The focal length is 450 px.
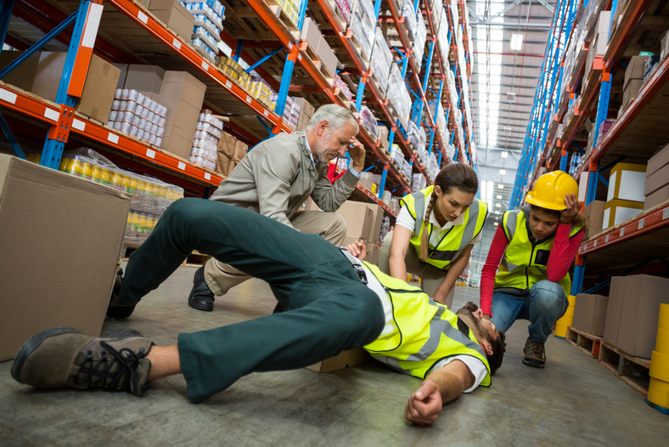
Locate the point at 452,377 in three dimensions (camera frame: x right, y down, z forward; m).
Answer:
(0.41, 0.54, 1.58)

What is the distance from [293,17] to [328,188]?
2.87 metres

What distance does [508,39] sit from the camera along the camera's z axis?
18549 mm

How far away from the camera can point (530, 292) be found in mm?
2974

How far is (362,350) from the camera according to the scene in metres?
2.11

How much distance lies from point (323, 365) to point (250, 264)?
618mm

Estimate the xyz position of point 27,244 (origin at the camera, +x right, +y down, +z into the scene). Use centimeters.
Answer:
(-87, 6, 128)

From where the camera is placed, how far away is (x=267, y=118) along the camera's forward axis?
5558 mm

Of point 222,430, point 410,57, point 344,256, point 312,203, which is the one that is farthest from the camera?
point 410,57

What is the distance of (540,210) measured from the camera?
9.42 feet

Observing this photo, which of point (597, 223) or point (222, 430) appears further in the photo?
point (597, 223)

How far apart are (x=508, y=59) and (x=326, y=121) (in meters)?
19.8

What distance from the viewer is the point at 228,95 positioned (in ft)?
17.3

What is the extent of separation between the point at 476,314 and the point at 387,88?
23.3 feet

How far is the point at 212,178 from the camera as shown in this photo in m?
4.87

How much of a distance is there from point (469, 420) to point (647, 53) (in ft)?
15.2

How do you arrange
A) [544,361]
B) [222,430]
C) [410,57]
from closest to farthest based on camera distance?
[222,430] → [544,361] → [410,57]

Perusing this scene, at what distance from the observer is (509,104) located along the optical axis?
80.7 ft

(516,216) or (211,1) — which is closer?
(516,216)

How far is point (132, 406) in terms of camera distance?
1151 mm

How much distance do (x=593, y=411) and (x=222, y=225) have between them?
180cm

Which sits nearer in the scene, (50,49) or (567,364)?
(567,364)

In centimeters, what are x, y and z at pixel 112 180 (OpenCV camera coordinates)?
(-184, -36, 375)
